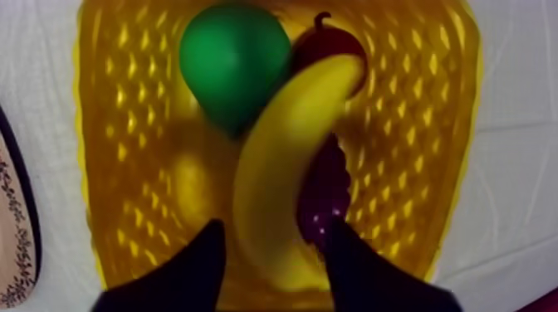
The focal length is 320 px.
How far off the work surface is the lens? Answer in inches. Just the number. 8.8
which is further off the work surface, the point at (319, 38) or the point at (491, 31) point at (319, 38)
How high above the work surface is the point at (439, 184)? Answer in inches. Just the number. 3.4
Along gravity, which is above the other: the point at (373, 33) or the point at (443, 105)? point at (443, 105)
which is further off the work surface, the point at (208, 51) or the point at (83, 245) point at (208, 51)
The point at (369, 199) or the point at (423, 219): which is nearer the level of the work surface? point at (369, 199)
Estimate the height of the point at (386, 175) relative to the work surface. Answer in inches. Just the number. 1.5
